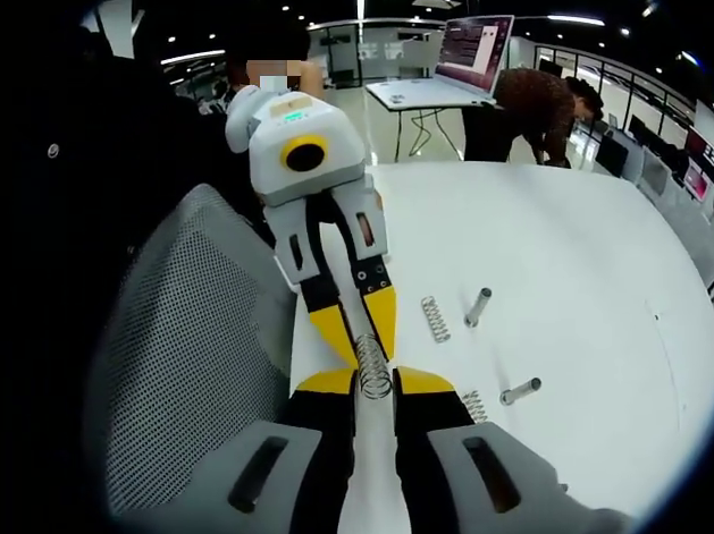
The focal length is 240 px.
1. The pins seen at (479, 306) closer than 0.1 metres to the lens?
nope
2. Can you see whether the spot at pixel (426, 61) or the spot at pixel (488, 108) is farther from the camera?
the spot at pixel (426, 61)
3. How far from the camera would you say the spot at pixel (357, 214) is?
roughly 0.165 metres
